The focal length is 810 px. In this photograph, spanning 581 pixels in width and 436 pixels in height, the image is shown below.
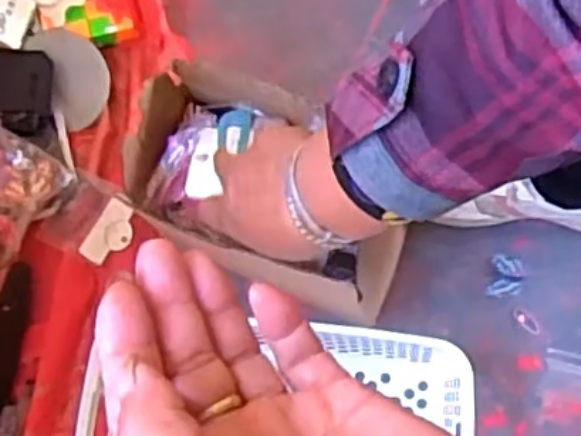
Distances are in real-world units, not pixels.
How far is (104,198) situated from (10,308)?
12.9cm

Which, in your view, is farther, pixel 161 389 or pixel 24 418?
pixel 24 418

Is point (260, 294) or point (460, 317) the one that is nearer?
point (260, 294)

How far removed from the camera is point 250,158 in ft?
1.670

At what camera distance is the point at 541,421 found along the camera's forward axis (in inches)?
26.80

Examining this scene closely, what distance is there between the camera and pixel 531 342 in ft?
2.292

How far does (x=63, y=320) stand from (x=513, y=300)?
0.404m

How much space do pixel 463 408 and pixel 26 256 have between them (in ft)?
1.382

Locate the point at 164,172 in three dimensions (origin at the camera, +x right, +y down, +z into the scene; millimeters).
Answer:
(-96, -34, 650)

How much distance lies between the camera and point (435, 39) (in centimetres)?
34.8

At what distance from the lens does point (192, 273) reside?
27.0 centimetres

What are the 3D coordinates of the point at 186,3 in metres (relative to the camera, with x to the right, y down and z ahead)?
(-0.099, -0.208, 0.826)

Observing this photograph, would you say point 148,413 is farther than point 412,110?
No

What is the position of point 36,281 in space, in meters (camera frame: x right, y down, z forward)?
(-0.228, 0.059, 0.768)

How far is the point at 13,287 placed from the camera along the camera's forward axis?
0.763 meters

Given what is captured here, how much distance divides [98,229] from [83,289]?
0.191 feet

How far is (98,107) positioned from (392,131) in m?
0.484

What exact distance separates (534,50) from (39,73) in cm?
58.7

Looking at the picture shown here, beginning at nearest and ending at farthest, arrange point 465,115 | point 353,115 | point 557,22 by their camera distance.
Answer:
point 557,22 → point 465,115 → point 353,115

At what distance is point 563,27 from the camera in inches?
11.50

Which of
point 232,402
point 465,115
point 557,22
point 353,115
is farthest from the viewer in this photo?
point 353,115

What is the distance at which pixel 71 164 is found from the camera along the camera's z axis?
2.612 ft

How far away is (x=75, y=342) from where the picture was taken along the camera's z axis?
2.463 ft
